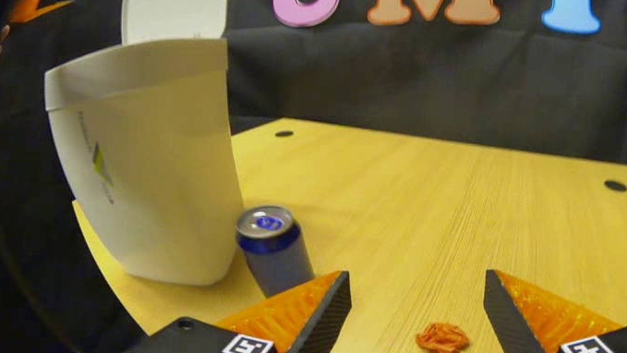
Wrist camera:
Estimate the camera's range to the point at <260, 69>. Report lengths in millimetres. 1011 mm.
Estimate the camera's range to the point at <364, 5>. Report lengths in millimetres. 747 mm.
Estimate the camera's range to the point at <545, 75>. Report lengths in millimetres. 572 mm.
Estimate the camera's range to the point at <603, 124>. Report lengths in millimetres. 521 mm.
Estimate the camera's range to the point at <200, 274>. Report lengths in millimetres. 309 mm.
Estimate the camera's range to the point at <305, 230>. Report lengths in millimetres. 428 mm.
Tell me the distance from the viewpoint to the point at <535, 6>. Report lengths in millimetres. 509 mm.
